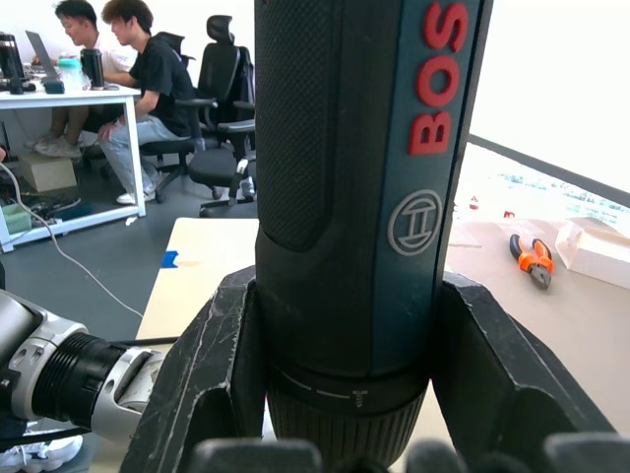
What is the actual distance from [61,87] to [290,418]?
215.3cm

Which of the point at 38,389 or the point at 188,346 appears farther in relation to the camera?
the point at 38,389

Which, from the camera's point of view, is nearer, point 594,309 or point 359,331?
point 359,331

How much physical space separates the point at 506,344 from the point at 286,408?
0.046 m

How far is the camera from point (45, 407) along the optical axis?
24.6 cm

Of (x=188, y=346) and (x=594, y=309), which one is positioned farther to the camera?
(x=594, y=309)

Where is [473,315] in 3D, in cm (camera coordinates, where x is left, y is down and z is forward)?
(-2.8, 1.4, 6.8)

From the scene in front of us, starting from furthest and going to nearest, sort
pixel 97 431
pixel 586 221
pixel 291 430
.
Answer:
pixel 586 221, pixel 97 431, pixel 291 430

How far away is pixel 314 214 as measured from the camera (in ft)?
0.198

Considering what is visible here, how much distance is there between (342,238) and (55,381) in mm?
273

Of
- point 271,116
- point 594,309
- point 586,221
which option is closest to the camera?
point 271,116

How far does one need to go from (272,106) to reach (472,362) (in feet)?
0.178

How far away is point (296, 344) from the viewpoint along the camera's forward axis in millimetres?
72

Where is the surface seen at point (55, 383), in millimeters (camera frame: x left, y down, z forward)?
(170, 96, 248)

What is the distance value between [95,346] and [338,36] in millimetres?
290

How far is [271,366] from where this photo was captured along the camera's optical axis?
8.0cm

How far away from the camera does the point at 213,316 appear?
0.070m

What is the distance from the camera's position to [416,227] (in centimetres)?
6.2

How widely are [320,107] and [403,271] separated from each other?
0.096ft

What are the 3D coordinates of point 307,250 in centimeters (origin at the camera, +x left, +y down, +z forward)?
(0.1, 0.3, 6.3)

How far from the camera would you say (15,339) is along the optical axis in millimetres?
259

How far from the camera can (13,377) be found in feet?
0.797

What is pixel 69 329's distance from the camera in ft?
0.898
